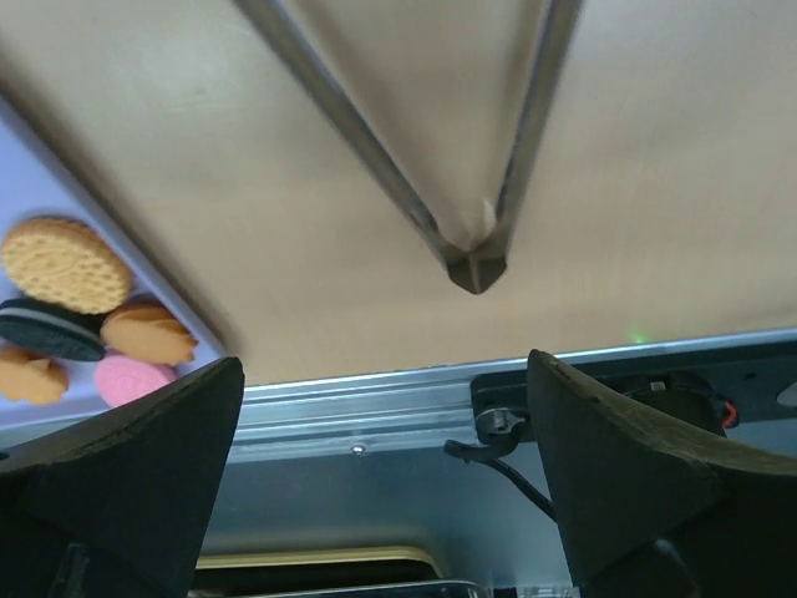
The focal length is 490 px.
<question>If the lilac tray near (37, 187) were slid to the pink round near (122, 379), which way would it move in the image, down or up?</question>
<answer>Down.</answer>
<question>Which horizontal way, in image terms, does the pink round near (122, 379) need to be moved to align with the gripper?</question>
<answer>Right.</answer>
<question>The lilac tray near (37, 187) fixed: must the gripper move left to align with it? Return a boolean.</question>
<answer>True</answer>
